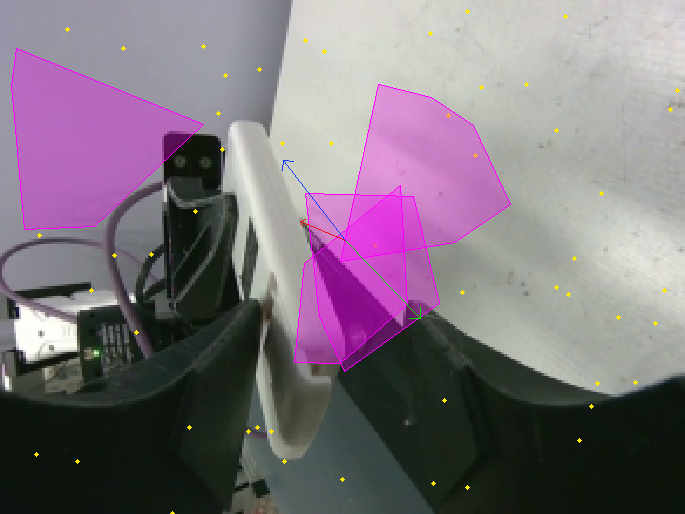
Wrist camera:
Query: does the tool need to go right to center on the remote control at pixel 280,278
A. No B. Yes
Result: A
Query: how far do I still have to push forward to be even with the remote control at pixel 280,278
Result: 0.6 centimetres
